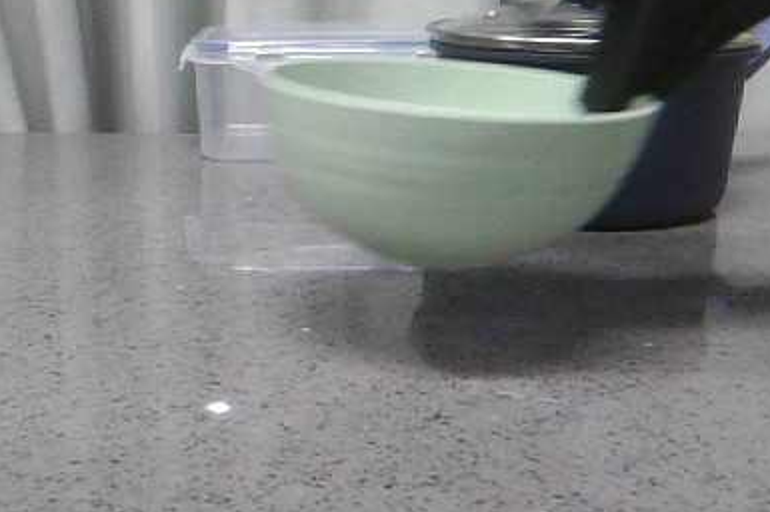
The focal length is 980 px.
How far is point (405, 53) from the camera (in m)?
0.617
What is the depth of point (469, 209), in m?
0.293
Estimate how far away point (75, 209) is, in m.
0.780
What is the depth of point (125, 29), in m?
0.766
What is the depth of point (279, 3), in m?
0.731
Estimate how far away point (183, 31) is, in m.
0.765
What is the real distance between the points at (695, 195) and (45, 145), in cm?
53.0
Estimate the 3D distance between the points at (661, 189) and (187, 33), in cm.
42.4
